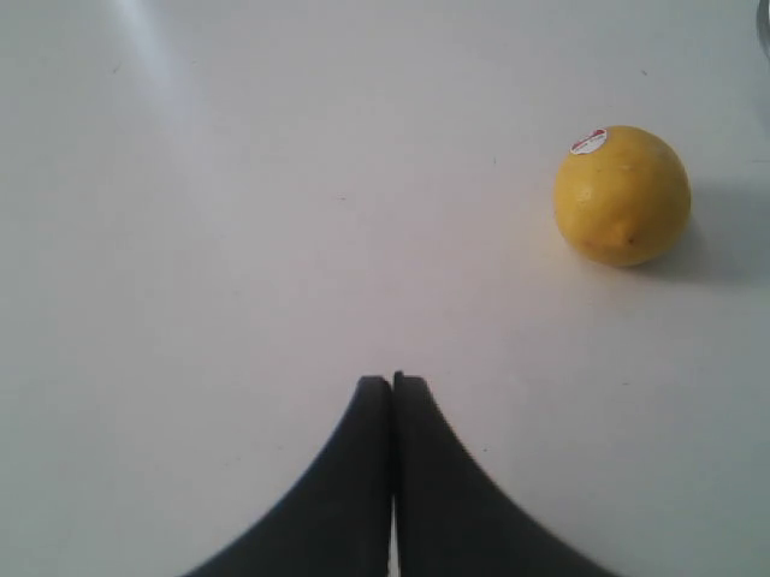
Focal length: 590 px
(1) You're trying to reach the red-and-white sticker @ (590,143). Move left or right?
Solution: right
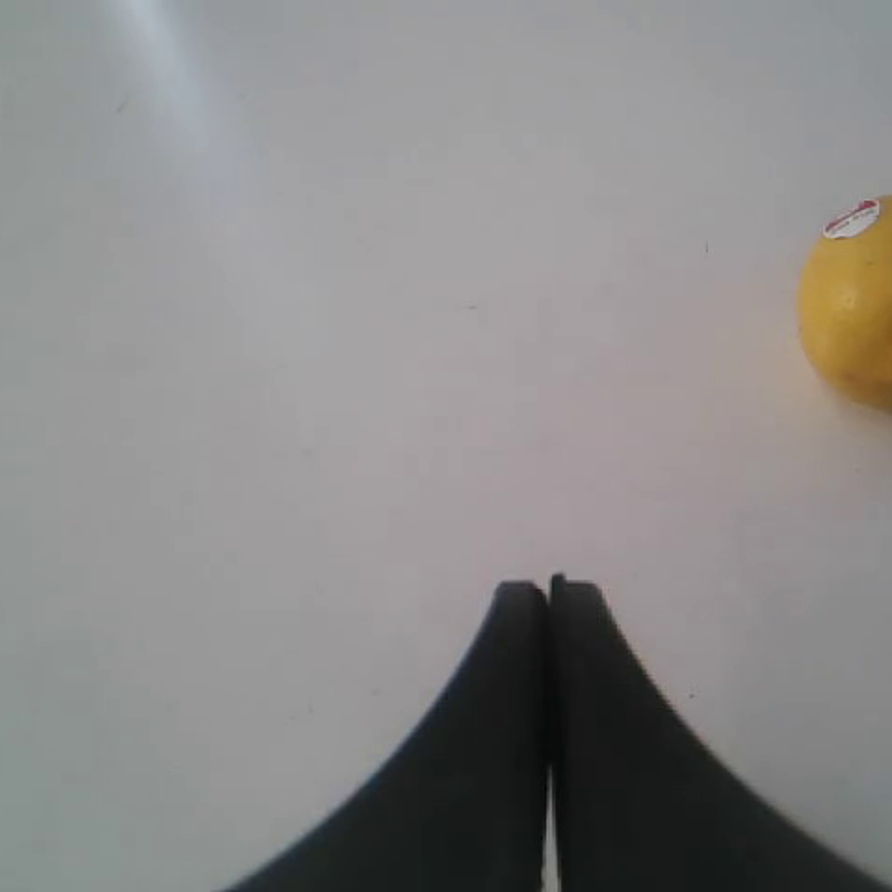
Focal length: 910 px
(2) You're trying to reach the red-and-white sticker @ (857,218). Move left or right?
Solution: right
